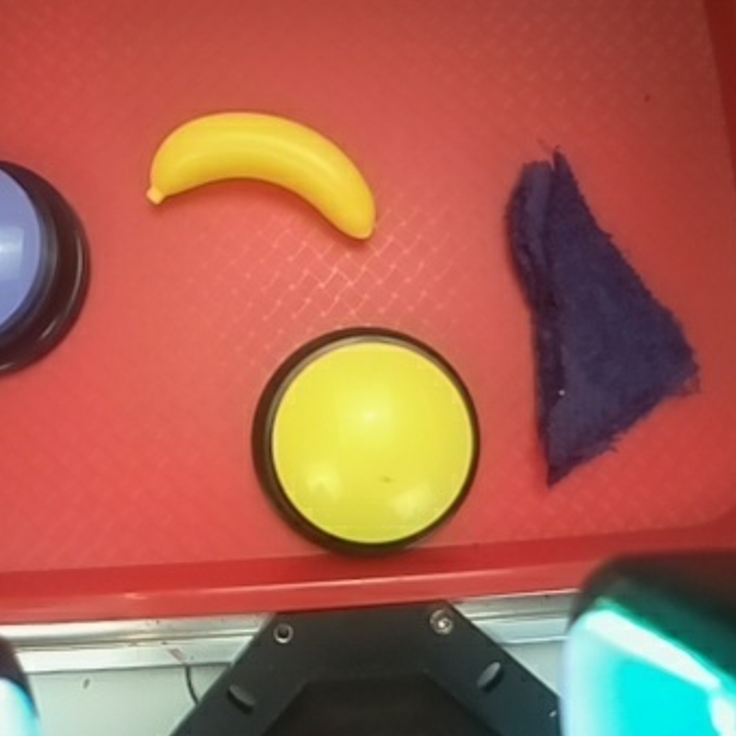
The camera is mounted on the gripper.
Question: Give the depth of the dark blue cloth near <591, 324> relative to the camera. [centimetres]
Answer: 27.5 cm

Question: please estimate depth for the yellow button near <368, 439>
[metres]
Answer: 0.252 m

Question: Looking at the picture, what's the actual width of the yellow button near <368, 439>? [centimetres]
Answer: 8.0 cm

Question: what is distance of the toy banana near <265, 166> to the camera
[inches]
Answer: 10.7 in

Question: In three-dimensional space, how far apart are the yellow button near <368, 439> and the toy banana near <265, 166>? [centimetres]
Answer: 11.2 cm

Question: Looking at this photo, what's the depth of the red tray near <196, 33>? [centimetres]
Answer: 29.4 cm

